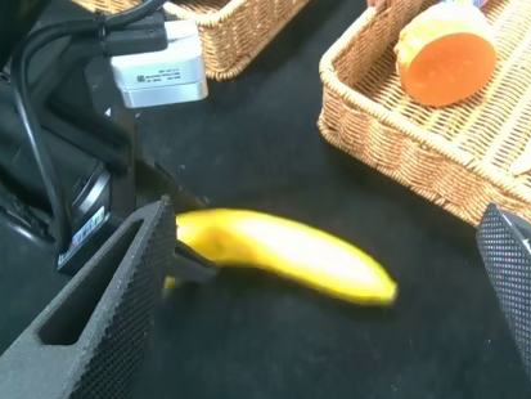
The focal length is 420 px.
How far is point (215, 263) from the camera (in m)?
0.28
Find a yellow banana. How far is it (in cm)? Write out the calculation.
Pixel: (248, 238)
Endpoints: (280, 275), (295, 222)
Apparent size = sqrt((295 - 280)^2 + (275 - 222)^2) = 55 px
True size: about 3.8 cm
Distance from the camera = focal length * true size / apparent size = 420 * 3.8 / 55 = 29.0 cm
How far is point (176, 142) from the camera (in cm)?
37.1
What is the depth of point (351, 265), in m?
0.28
